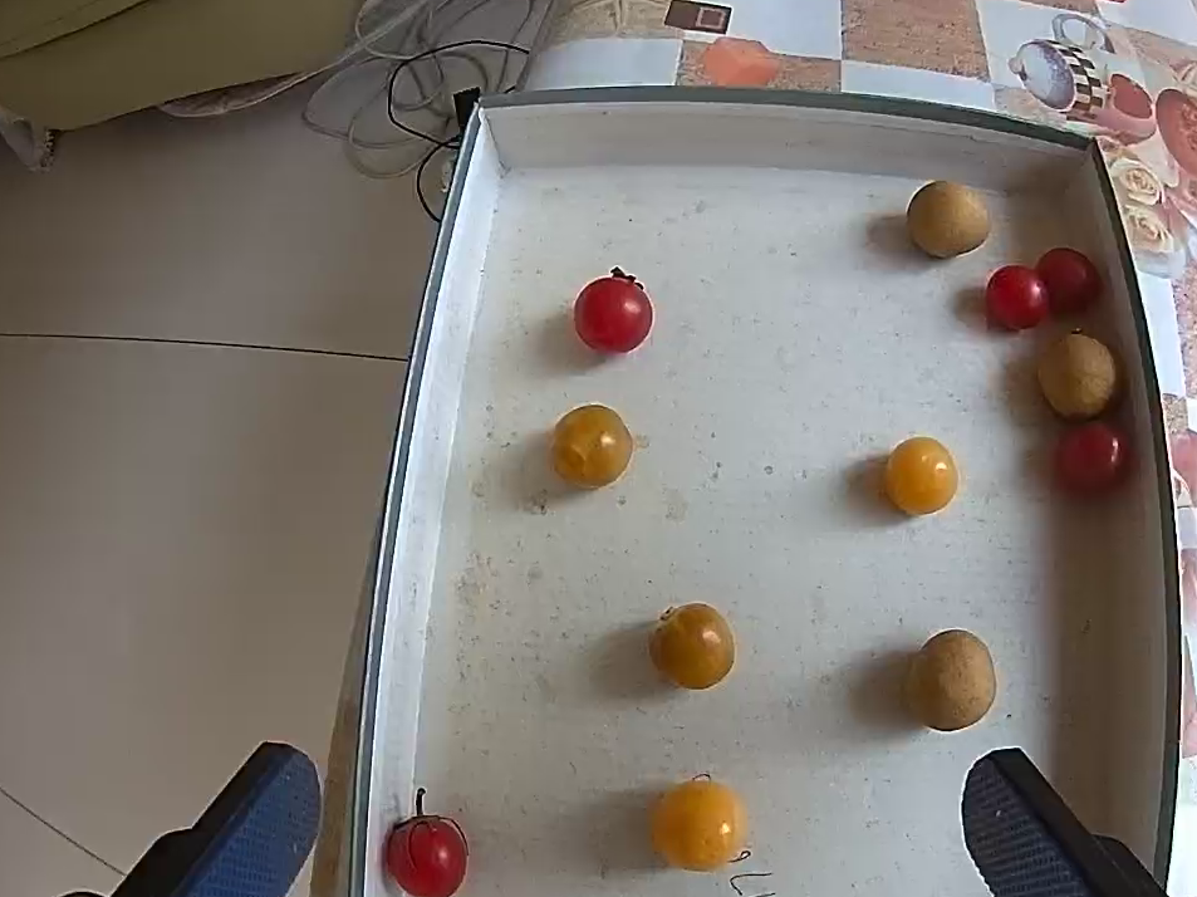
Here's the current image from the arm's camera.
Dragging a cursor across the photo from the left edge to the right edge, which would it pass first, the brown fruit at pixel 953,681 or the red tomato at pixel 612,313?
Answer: the red tomato
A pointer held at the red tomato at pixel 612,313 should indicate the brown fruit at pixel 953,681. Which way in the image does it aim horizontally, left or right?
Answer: right
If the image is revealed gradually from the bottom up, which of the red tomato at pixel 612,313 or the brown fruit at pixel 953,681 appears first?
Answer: the brown fruit
